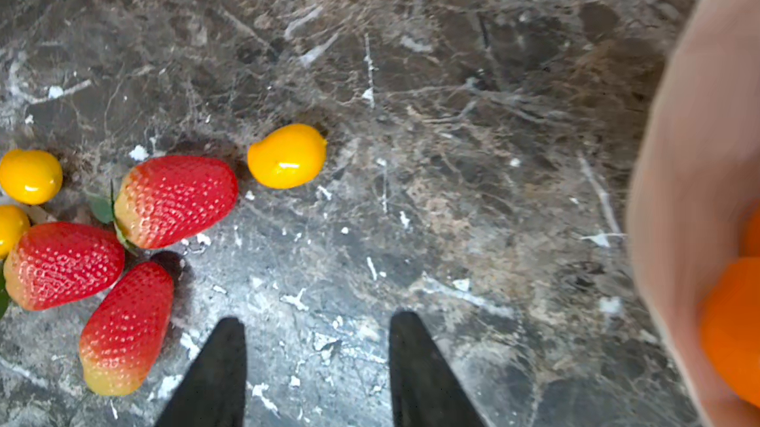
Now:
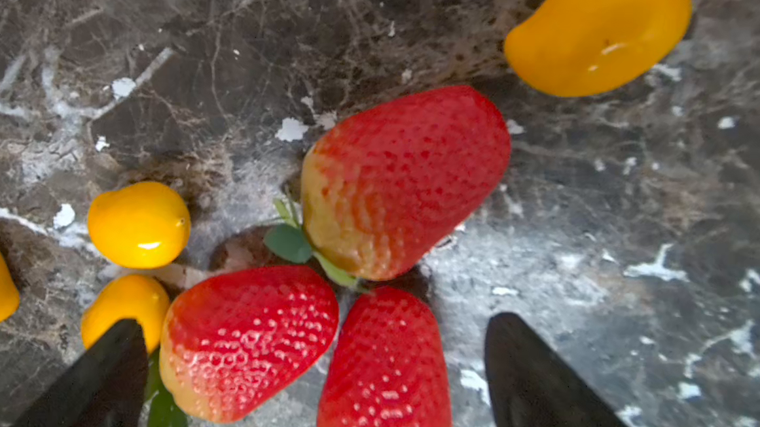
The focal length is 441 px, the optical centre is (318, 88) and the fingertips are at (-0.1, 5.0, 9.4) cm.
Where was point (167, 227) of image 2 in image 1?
[45, 182]
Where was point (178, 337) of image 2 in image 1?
[22, 245]
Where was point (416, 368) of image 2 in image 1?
[146, 310]
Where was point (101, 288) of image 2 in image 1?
out of view
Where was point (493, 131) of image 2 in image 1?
[226, 190]
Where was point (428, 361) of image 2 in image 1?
[155, 308]
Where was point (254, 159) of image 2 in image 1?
[113, 162]
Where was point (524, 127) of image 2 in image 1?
[254, 197]
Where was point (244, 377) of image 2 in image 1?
[50, 281]
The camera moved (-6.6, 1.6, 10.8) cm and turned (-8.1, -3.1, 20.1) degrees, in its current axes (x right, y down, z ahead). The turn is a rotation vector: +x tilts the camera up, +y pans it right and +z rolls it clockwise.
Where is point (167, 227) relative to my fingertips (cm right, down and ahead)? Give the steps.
In image 1: (45, 182)
Lens distortion: small, but non-square pixels can throw off triangulation
Estimated depth ≈ 14.3 cm
Right of the camera ≈ -4.9 cm
Down from the camera ≈ 4.2 cm
From the fingertips = (right, down, depth) - fingertips = (-4.9, 4.2, 14.3) - (-0.1, 5.0, 9.4) = (-4.8, -0.8, 4.9) cm
Between the fingers? no
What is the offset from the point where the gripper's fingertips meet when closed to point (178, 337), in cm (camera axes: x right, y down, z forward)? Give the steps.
In image 1: (22, 245)
Lens distortion: small
Without the rotation = (22, 245) rotated by (8.1, 3.1, -20.1) degrees = (124, 255)
Parallax in y = 255 - 337 = -82 px
Pixels from centre = 255 - 88 = 167 px
Depth = (focal length * move down - pixels from centre * move ahead) / parallax = (441 * 1.6 - 167 * 10.8) / (-82) = (705.6 - 1803.6) / (-82) = -1098 / (-82) = 13.4 cm
Right of the camera ≈ -4.2 cm
Down from the camera ≈ 7.2 cm
From the fingertips = (right, down, depth) - fingertips = (-4.2, 7.2, 13.4) - (-0.1, 5.0, 9.4) = (-4.1, 2.2, 4.0) cm
Between the fingers? no
